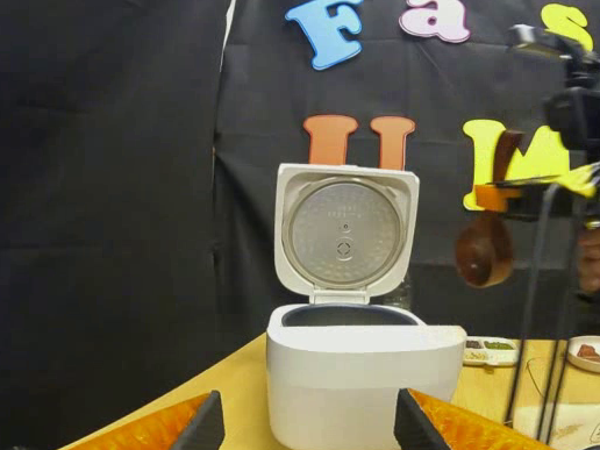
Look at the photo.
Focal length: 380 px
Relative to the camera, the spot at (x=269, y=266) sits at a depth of 106.4 cm.
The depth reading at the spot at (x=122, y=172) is 84.1 cm.
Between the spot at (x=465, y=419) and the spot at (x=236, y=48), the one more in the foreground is the spot at (x=465, y=419).
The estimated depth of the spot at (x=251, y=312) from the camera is 108.2 cm.
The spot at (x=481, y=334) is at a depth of 88.7 cm.
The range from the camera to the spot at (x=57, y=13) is 59.1 cm.
